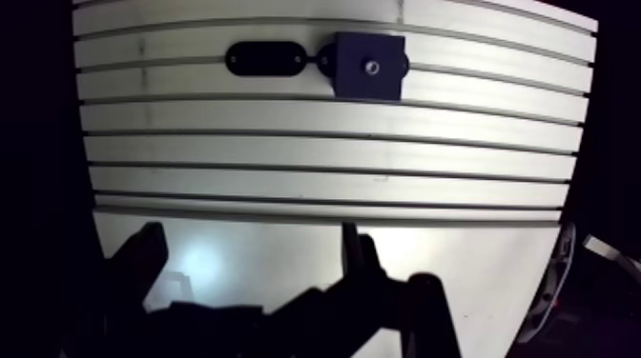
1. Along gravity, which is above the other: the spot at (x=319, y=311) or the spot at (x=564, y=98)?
The spot at (x=319, y=311).
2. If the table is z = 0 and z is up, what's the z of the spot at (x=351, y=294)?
Approx. 388mm.
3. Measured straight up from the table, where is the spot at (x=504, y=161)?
Approx. 0mm.
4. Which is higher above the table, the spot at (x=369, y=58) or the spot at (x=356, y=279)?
The spot at (x=356, y=279).
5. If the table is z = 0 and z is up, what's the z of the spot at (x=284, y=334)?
Approx. 409mm.
